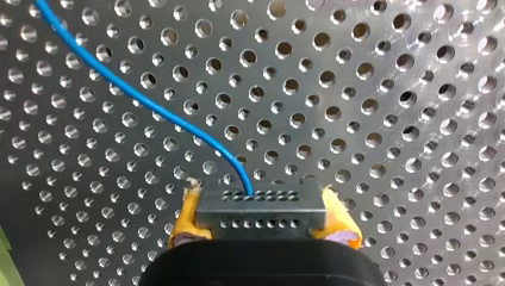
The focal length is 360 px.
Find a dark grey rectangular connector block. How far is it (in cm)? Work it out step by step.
Location: (278, 215)
Opposite edges: (196, 213), (325, 207)
Size in the image = √((325 − 196)² + (213 − 207)²) = 129 px
Physical size ≈ 4.0 cm
Depth = focal length × physical size ÷ size in the image = 360 × 4.0 ÷ 129 = 11.2 cm
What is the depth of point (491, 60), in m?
0.184
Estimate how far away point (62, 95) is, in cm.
21.8
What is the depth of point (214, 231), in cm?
11.3
